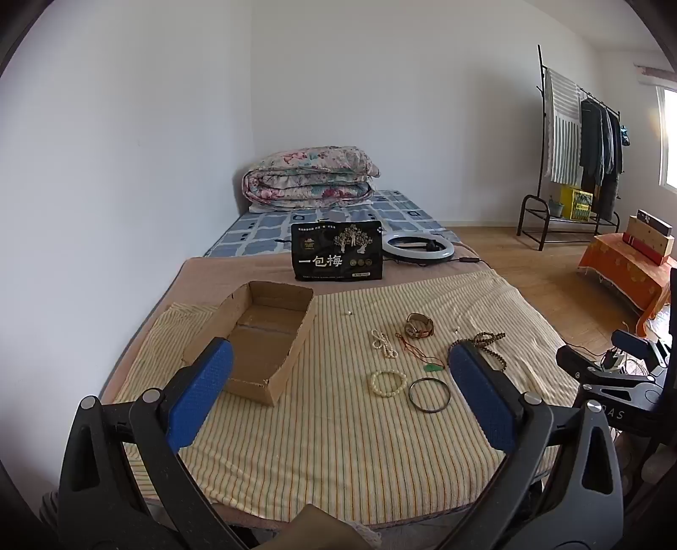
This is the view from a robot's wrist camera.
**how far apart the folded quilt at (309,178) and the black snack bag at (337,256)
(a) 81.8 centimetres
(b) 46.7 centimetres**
(a) 81.8 centimetres

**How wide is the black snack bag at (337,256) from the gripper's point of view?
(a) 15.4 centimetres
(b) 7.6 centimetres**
(a) 15.4 centimetres

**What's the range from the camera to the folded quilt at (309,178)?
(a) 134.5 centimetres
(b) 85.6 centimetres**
(a) 134.5 centimetres

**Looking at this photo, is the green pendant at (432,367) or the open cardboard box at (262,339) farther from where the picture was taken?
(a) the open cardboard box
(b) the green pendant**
(a) the open cardboard box

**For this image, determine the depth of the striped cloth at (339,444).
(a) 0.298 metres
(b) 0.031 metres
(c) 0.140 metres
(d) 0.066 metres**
(a) 0.298 metres

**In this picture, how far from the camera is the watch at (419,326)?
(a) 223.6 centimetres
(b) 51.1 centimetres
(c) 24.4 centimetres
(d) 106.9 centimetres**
(b) 51.1 centimetres

